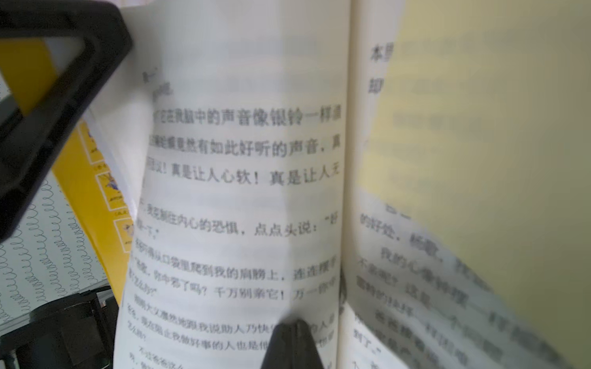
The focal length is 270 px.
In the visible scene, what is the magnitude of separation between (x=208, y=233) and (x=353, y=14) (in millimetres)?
81

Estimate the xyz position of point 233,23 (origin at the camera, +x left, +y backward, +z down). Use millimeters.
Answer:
(18, -78, -44)

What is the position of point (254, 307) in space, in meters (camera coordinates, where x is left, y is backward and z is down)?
(0.015, -0.092, 0.040)

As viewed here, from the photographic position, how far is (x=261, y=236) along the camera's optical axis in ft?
0.293

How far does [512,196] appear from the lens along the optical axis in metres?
0.062

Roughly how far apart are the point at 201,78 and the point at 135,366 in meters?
0.108

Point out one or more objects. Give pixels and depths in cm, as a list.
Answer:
- sticky note [528,117]: 5.7 cm

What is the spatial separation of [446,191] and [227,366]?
0.090 metres

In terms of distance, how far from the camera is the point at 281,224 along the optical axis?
0.293 ft

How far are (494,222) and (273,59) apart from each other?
71 millimetres

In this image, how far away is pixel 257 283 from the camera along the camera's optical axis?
3.59 inches

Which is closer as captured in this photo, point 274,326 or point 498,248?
point 498,248

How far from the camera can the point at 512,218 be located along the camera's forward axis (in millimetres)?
63

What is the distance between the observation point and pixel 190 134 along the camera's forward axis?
8.8 centimetres

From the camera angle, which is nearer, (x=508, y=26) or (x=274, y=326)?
(x=508, y=26)

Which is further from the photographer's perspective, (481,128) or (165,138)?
(165,138)

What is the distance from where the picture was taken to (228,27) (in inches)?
3.11

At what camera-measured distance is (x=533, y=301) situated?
65 millimetres
